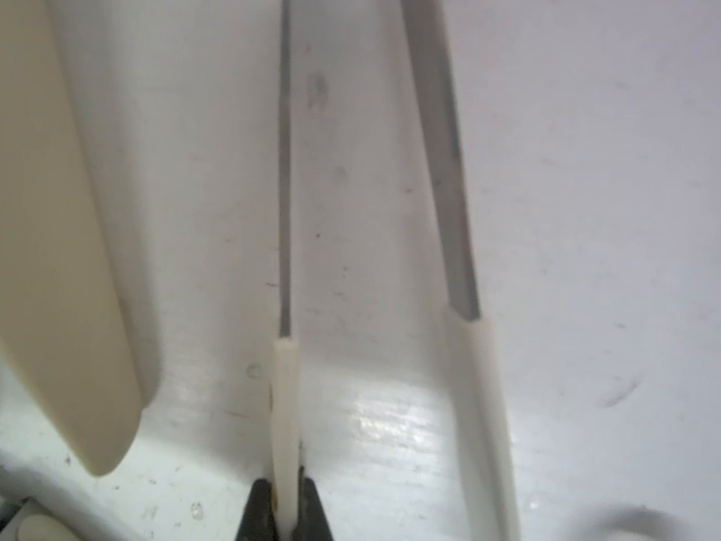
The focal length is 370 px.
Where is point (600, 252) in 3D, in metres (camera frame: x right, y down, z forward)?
(0.046, -0.003, 0.086)

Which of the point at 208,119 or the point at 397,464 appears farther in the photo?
the point at 397,464

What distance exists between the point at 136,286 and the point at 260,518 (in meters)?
0.053

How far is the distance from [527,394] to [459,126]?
2.28 inches

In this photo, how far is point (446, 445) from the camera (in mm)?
96

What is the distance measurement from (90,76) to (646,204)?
108 millimetres

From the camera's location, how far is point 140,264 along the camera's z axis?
7.3 cm

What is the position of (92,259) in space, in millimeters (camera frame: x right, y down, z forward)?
(-53, -2, 66)

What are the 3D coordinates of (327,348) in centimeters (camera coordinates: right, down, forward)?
(-0.8, 1.7, 8.5)

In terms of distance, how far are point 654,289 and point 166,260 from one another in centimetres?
10.1

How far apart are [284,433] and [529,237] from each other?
6.6 cm

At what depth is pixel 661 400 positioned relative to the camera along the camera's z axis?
0.098m

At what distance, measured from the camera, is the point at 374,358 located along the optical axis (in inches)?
3.42

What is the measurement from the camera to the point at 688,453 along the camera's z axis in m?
0.103

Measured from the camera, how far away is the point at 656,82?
0.078 metres

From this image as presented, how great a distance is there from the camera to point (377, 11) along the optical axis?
0.224ft

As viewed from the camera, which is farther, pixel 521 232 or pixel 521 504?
pixel 521 504

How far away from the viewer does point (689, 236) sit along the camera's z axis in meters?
0.087

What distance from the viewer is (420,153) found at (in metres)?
0.076

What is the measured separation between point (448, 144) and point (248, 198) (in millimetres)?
39
